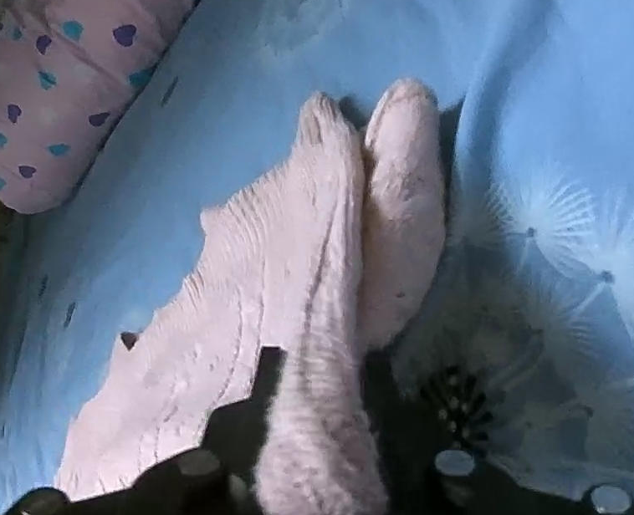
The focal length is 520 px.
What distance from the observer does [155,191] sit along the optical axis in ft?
1.784

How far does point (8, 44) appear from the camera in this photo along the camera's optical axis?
2.655ft

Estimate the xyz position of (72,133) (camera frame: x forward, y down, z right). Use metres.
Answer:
(0.887, -0.234, -0.473)

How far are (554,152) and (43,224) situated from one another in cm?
141.1

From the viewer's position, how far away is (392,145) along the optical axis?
183 mm

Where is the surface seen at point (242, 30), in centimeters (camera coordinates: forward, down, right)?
(50.6, -24.2, -8.0)

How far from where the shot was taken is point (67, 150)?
91.7 cm

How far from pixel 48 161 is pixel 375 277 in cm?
97.5

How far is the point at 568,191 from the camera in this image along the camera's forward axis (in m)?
0.151

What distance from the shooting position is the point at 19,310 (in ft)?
3.900

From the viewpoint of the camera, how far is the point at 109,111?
2.855 ft

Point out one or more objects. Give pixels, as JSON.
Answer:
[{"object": "garment", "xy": [314, 279]}]

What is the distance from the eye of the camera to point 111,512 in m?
0.072

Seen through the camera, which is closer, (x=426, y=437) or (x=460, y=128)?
(x=426, y=437)

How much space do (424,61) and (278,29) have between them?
0.219 m

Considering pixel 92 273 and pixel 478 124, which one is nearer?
pixel 478 124

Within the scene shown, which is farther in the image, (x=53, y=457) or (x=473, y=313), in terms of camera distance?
(x=53, y=457)

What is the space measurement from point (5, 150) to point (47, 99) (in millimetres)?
186
